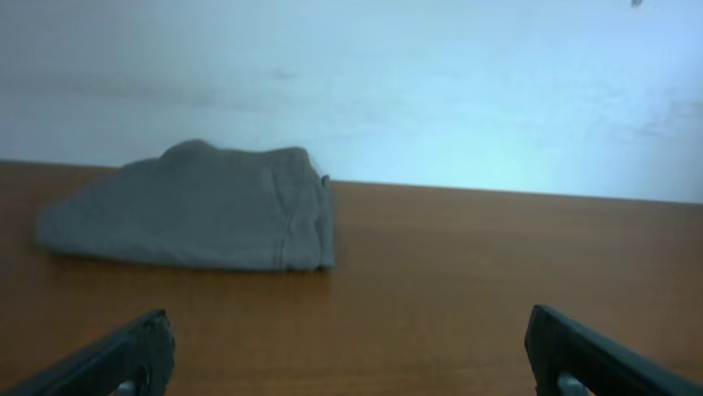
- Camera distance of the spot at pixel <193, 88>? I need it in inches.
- Close to 22.1 inches.
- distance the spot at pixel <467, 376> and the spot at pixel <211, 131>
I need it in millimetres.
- Somewhere around 502 millimetres.
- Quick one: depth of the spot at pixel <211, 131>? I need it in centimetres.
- Close to 59.3 centimetres.
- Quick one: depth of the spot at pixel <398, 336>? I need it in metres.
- The depth is 0.347 metres.
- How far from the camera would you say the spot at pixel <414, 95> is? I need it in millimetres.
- It's 594 millimetres away.
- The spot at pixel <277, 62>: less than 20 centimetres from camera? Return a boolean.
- false
